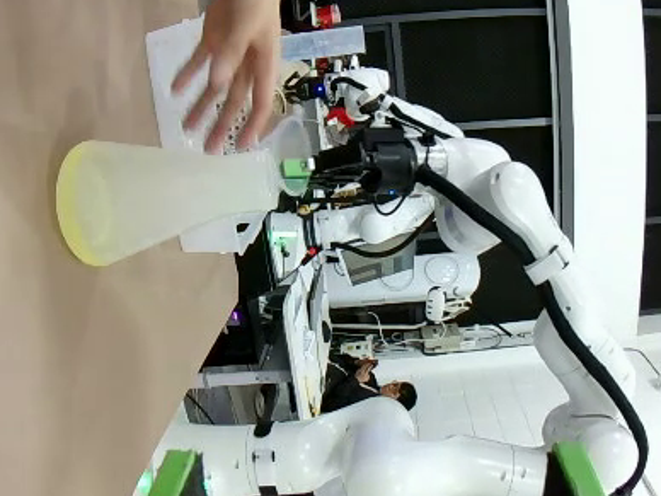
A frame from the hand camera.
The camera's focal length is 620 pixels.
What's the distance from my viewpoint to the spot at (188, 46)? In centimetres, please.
About 66.3 centimetres.
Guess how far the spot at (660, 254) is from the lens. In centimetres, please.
About 453.9 centimetres.
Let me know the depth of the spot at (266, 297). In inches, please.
About 85.1 inches.
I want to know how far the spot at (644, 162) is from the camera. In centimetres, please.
About 422.2 centimetres.
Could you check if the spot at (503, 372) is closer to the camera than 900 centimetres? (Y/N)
Y.
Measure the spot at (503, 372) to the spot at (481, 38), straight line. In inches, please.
About 101.1 inches.
